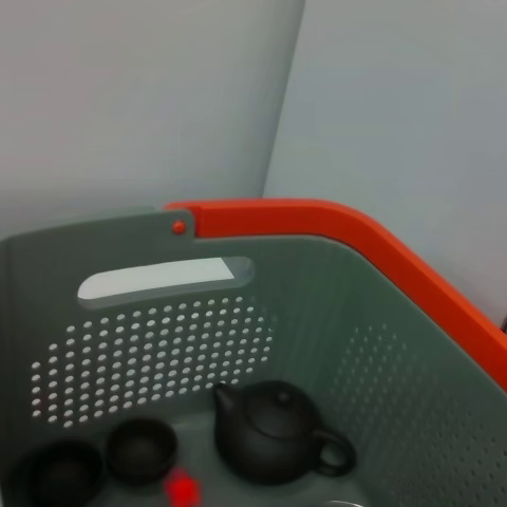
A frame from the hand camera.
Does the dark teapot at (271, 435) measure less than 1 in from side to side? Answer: No
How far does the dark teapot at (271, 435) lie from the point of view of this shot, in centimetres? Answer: Close to 44.4 cm.
